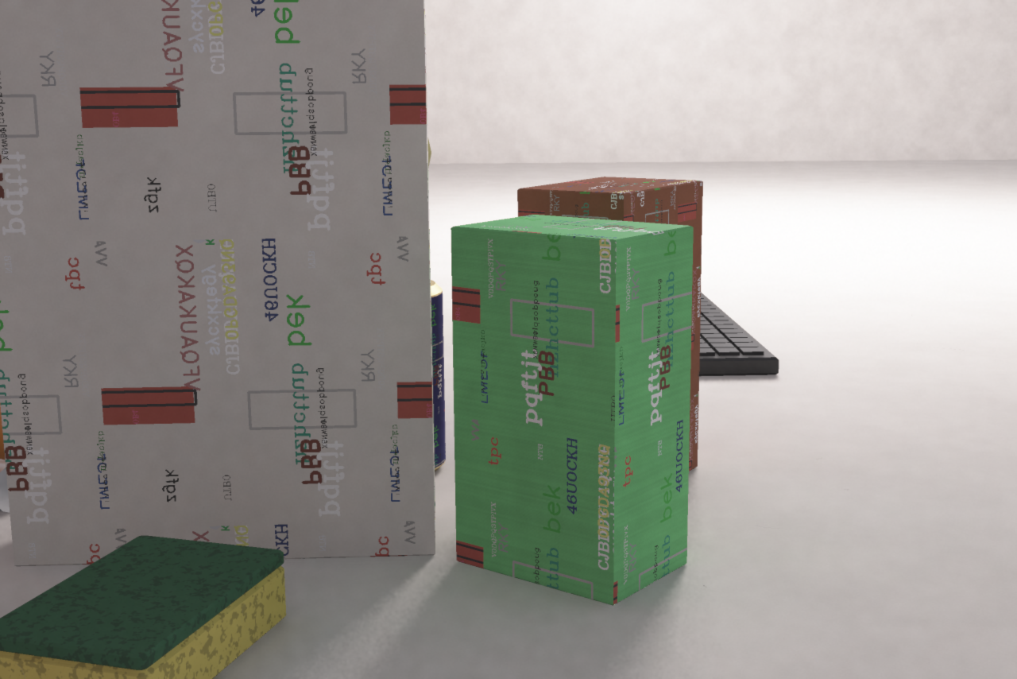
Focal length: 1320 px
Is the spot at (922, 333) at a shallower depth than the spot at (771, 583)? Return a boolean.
False

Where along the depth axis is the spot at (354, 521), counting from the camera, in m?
0.633 m.

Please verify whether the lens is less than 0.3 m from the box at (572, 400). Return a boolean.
False

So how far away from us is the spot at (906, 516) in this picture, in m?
0.689 m.

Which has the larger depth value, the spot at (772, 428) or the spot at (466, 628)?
The spot at (772, 428).

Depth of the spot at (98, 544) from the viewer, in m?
0.628 m.

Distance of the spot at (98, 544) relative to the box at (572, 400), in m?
0.241 m.

